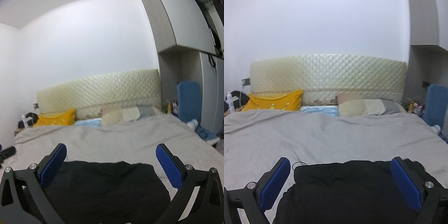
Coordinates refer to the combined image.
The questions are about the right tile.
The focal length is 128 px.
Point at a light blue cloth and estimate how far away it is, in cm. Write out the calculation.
Position in the image: (319, 108)
Opposite edges: (300, 111), (338, 111)
Span in pixels = 338 - 300 = 38 px
Physical span ~ 34.2 cm
Depth = focal length * physical span / span in pixels = 128 * 34.2 / 38 = 115.2 cm
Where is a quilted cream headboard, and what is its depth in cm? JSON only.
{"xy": [328, 80], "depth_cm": 119.7}
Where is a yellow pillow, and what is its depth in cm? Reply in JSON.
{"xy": [274, 103], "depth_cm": 104.6}
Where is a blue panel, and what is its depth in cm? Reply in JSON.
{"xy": [436, 103], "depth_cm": 95.6}
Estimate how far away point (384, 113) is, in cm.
103.6
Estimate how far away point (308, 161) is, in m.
0.564
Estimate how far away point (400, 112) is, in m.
1.051
